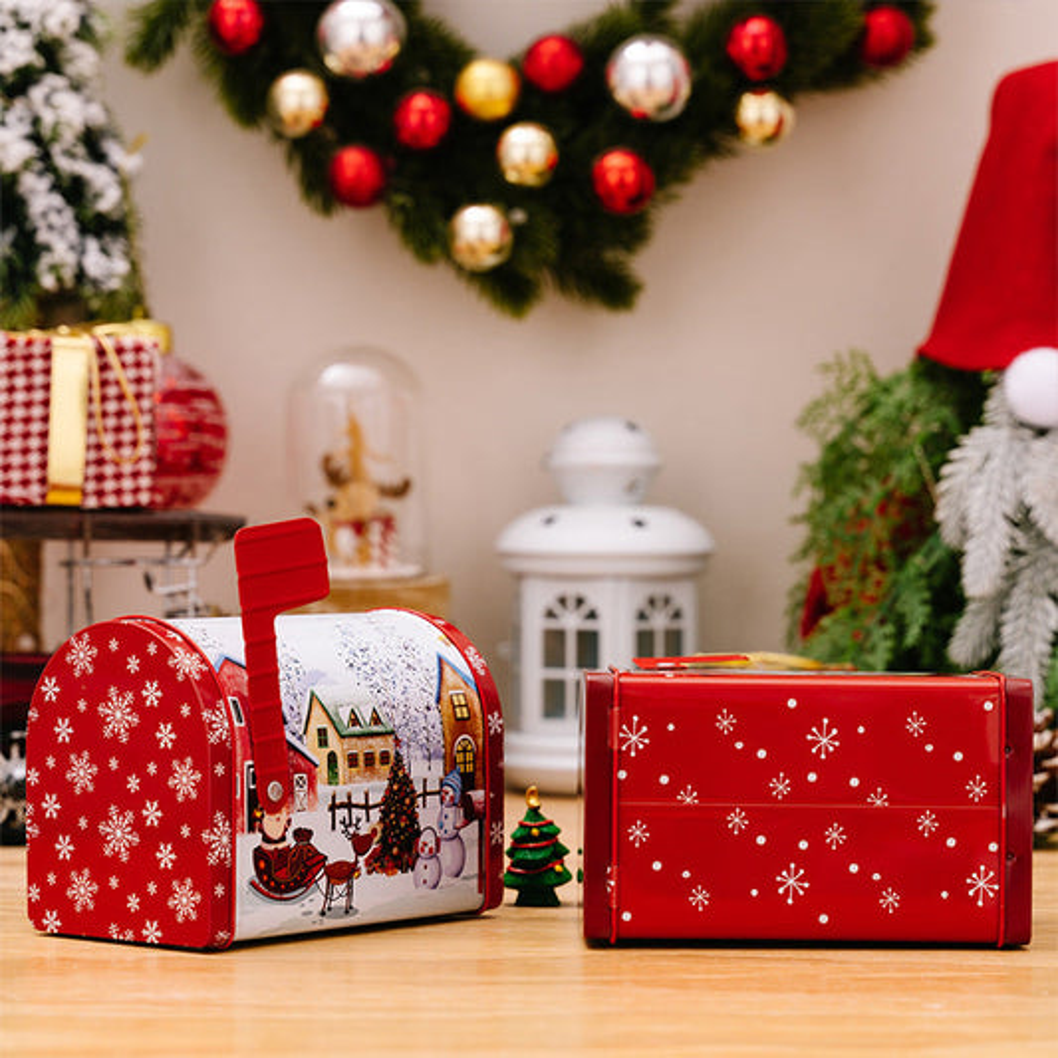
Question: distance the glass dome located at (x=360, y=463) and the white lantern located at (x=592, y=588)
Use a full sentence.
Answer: The vector from the glass dome located at (x=360, y=463) to the white lantern located at (x=592, y=588) has a length of 0.15 m.

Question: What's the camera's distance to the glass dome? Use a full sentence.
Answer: The distance between the lens and the glass dome is 1.31 m.

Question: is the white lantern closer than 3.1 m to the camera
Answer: Yes.

